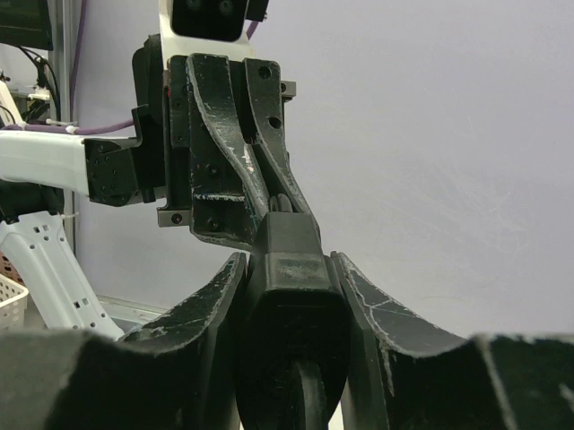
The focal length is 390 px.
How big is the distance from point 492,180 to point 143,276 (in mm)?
673

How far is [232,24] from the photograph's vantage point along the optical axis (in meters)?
0.227

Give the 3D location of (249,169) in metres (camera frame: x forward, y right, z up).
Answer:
(0.174, -0.016, 0.020)

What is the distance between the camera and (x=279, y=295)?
9.1 cm

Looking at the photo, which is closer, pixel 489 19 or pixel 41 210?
pixel 41 210

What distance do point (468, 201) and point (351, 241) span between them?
21.4 cm

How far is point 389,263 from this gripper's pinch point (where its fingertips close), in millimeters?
596

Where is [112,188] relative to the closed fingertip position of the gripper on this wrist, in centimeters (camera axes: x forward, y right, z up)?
(17.4, -14.6, 3.9)

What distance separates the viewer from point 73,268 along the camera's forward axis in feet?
1.543

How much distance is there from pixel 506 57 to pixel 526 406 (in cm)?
68.7

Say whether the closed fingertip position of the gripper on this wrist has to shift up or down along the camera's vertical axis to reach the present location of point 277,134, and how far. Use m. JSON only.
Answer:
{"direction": "up", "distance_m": 0.058}

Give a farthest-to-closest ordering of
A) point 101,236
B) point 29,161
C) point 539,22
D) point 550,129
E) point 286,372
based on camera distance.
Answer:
point 101,236
point 550,129
point 539,22
point 29,161
point 286,372

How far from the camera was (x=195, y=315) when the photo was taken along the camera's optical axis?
87 mm

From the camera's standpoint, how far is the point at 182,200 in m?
0.224

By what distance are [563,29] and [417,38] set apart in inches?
8.35

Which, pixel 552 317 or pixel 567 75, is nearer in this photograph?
pixel 567 75

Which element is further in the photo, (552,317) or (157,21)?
(552,317)

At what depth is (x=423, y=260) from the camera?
70.0 cm

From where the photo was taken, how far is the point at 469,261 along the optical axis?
688 millimetres

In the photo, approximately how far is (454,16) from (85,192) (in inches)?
22.16

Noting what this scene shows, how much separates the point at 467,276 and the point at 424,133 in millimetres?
275

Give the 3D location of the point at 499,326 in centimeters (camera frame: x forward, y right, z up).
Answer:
(72.0, 40.3, -21.2)

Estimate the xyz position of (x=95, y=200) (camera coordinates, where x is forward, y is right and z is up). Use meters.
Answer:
(0.343, -0.167, 0.013)

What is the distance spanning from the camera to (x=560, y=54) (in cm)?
57.1

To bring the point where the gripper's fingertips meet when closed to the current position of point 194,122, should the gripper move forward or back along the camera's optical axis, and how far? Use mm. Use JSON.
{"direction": "forward", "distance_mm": 56}

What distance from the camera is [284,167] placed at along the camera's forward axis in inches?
7.10

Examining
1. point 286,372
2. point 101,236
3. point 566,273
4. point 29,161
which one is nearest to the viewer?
point 286,372
